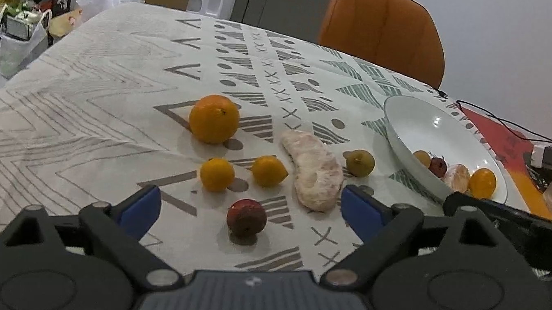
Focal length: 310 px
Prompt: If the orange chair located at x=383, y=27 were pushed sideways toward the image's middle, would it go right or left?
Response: left

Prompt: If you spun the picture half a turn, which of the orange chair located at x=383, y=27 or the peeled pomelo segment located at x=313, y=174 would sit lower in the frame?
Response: the orange chair

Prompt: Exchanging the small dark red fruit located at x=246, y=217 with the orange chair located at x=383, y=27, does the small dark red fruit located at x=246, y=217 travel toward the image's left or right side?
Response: right

